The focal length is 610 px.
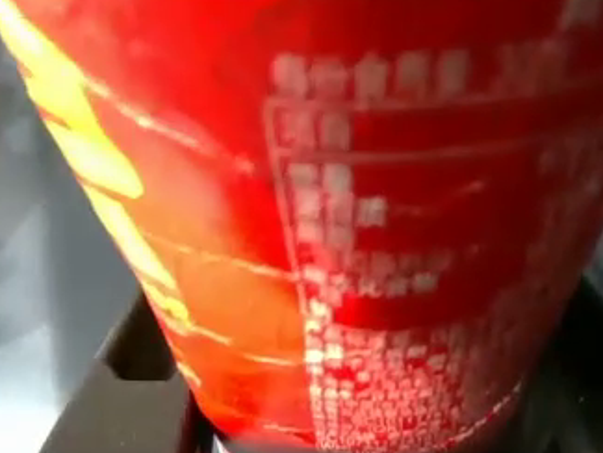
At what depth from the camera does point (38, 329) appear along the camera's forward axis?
0.19m

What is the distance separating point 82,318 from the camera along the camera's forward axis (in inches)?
7.48

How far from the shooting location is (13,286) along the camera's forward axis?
0.20m

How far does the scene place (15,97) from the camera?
249 mm

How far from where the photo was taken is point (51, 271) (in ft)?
0.66

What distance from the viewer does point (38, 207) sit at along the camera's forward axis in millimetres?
216

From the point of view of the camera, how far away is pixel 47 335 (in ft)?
0.61

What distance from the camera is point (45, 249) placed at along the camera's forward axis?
0.674 ft

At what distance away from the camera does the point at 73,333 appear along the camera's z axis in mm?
187
